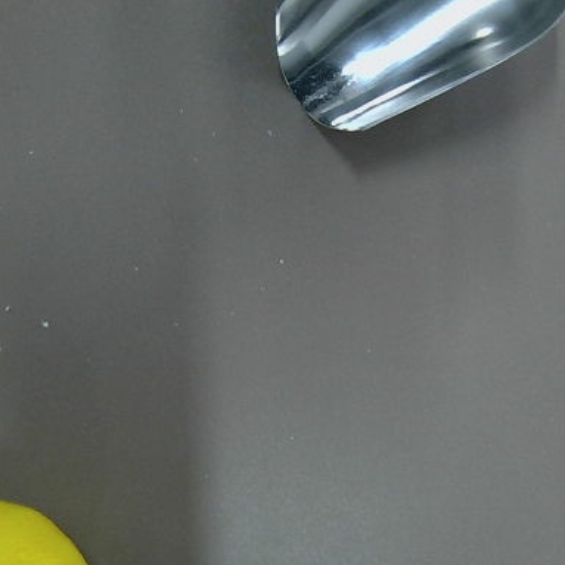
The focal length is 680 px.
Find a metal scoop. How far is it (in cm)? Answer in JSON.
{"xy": [382, 31], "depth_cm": 31.5}
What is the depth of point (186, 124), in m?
0.333
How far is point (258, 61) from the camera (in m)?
0.333
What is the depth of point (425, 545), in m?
0.343
